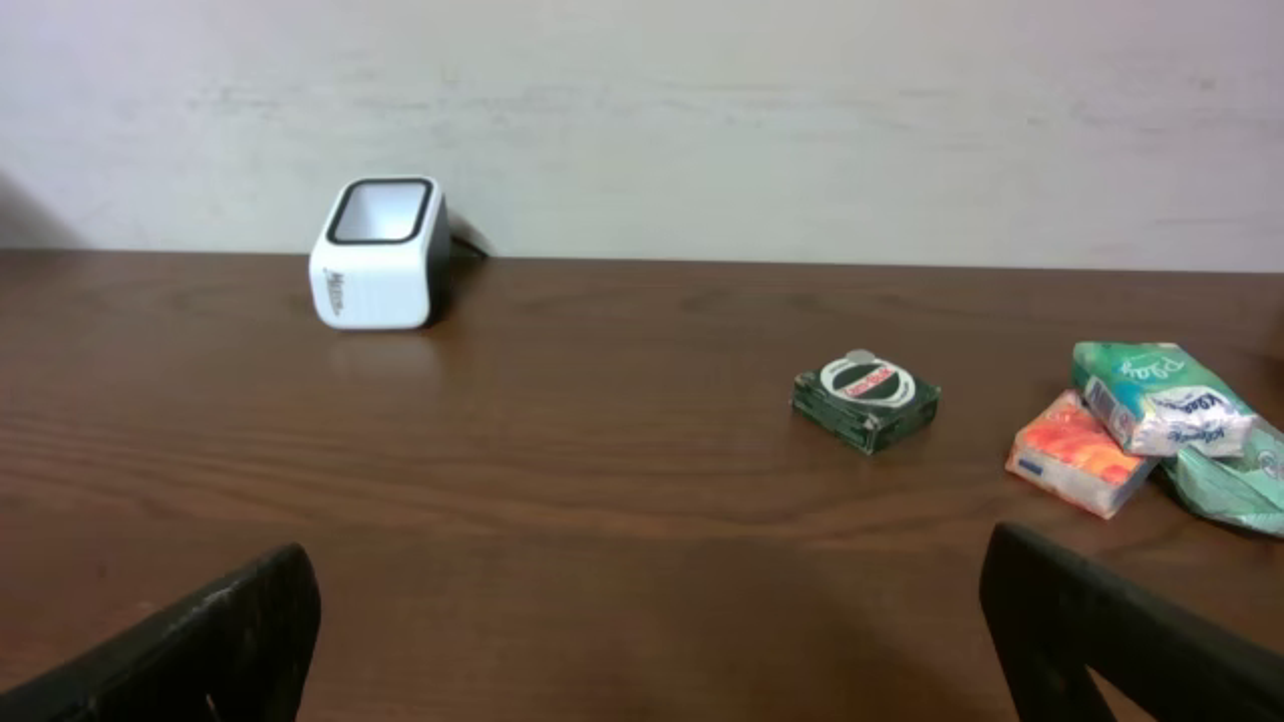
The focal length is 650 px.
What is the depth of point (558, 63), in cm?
54.0
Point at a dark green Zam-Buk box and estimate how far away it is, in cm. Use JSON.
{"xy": [863, 398], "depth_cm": 38.4}
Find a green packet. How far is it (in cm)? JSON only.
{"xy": [1228, 488], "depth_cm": 31.6}
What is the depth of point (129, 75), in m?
0.57
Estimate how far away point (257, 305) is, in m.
0.55
